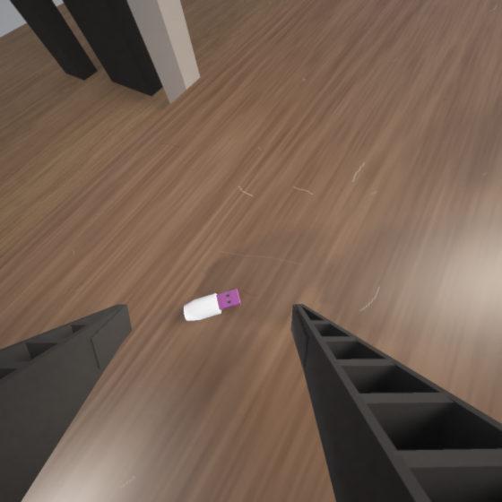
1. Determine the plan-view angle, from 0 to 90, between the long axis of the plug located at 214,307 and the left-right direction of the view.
about 16°
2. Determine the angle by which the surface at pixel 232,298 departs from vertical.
about 89°
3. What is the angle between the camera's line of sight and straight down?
about 23°
